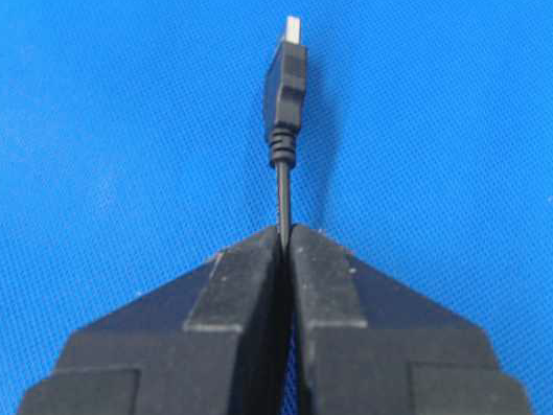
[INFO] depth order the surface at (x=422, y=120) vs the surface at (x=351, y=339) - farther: The surface at (x=422, y=120)
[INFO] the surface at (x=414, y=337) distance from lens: 9.0 cm
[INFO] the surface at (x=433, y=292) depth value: 16.6 cm
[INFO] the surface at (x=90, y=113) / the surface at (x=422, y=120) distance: 9.2 cm
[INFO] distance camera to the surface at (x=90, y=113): 19.2 cm
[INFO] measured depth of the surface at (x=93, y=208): 17.8 cm
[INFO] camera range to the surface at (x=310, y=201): 17.5 cm
